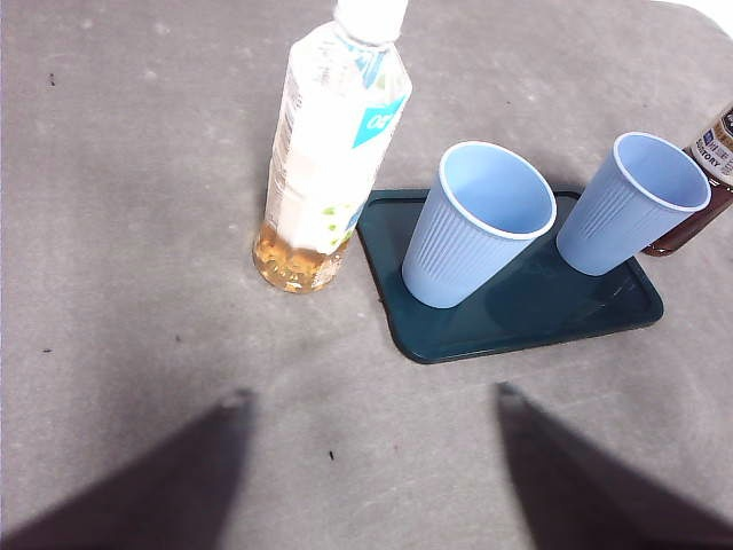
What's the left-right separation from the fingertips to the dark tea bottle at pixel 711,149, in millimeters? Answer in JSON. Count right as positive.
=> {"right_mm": 274}
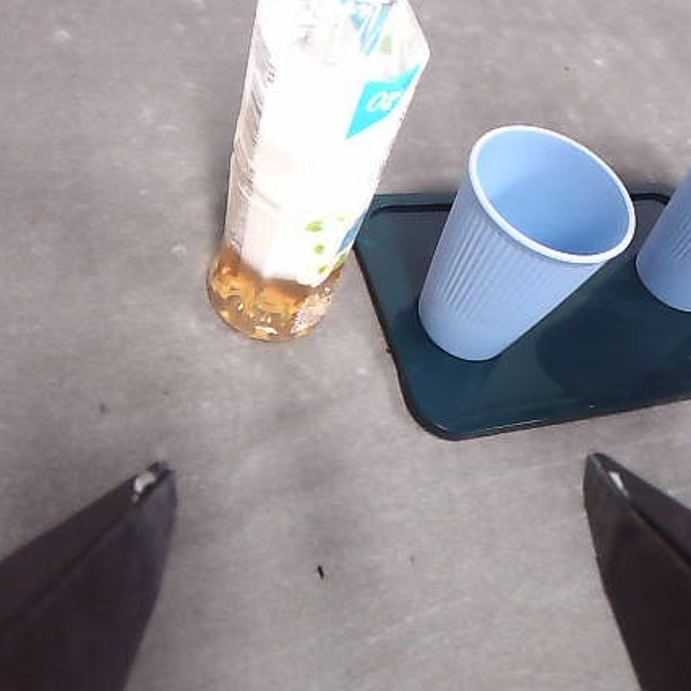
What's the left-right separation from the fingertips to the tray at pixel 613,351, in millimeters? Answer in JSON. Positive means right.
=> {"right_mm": 136}
